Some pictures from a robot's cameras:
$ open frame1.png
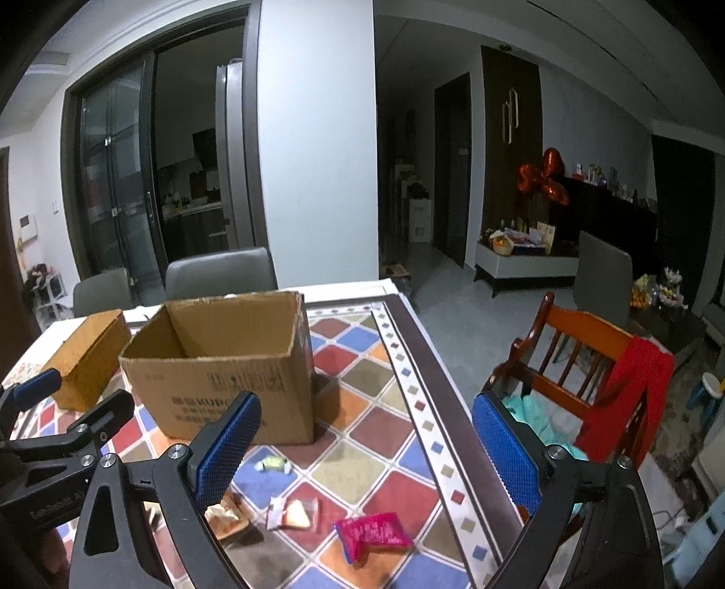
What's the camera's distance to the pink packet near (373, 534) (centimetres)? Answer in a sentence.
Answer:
The distance between the camera and the pink packet near (373, 534) comes out to 19 cm.
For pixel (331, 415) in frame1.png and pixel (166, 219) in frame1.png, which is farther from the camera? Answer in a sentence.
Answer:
Between pixel (331, 415) in frame1.png and pixel (166, 219) in frame1.png, the one lying at greater depth is pixel (166, 219) in frame1.png.
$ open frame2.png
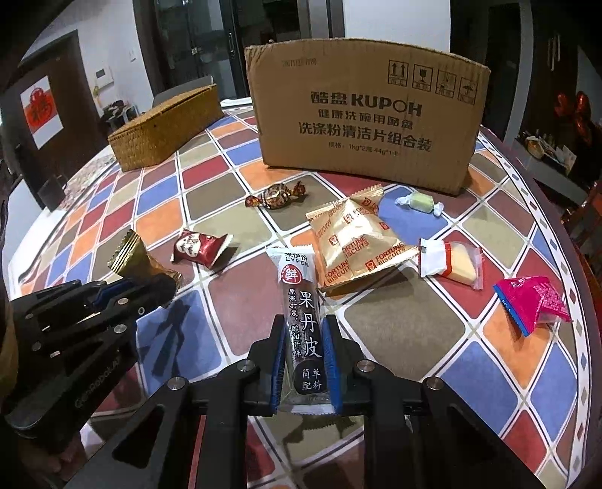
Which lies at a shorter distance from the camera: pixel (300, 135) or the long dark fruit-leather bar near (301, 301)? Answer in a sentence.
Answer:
Looking at pixel (300, 135) and the long dark fruit-leather bar near (301, 301), what sits nearer the lens is the long dark fruit-leather bar near (301, 301).
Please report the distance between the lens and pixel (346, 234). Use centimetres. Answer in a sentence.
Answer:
The distance between the lens and pixel (346, 234) is 14 cm.
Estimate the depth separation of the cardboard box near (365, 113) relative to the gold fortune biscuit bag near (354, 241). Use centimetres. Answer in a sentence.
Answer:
In this image, the cardboard box near (365, 113) is behind the gold fortune biscuit bag near (354, 241) by roughly 3 cm.
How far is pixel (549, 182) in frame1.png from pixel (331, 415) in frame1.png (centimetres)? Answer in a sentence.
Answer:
As the crow flies, pixel (549, 182) in frame1.png to pixel (331, 415) in frame1.png is 255 cm.
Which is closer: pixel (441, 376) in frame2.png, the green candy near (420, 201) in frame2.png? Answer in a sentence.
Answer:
Out of pixel (441, 376) in frame2.png and the green candy near (420, 201) in frame2.png, closest to the camera is pixel (441, 376) in frame2.png.
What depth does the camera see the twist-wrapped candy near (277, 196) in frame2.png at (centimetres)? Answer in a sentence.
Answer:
Relative to the camera, the twist-wrapped candy near (277, 196) in frame2.png sits at a depth of 20 cm.
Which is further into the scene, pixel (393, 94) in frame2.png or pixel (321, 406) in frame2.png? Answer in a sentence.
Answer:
Out of pixel (393, 94) in frame2.png and pixel (321, 406) in frame2.png, the one further from the camera is pixel (393, 94) in frame2.png.
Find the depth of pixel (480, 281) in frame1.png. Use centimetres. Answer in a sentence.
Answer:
The estimated depth of pixel (480, 281) in frame1.png from the camera is 249 cm.
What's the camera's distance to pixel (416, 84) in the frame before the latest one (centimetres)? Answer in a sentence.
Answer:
Pixel (416, 84) in the frame before the latest one appears at a camera distance of 269 cm.
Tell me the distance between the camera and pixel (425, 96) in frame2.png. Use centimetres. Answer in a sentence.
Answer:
Judging by eye, pixel (425, 96) in frame2.png is 14 cm from the camera.
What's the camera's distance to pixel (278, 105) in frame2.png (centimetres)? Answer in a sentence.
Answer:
Relative to the camera, pixel (278, 105) in frame2.png sits at a depth of 19 cm.
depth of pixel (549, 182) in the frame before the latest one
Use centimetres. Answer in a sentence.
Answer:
Relative to the camera, pixel (549, 182) in the frame before the latest one sits at a depth of 185 cm.
